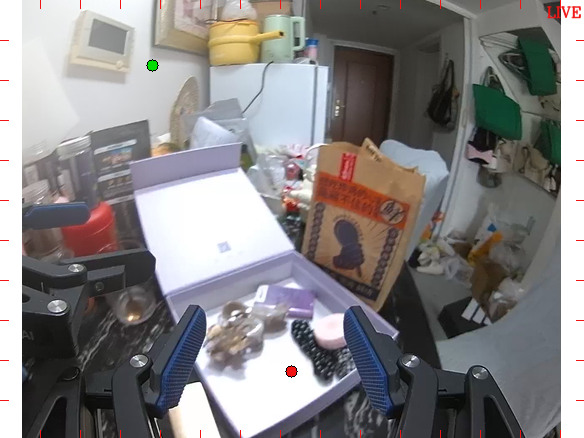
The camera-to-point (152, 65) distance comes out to 64.2 centimetres.
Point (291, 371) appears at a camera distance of 26.8 centimetres.
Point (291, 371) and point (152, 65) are 90.9 centimetres apart.
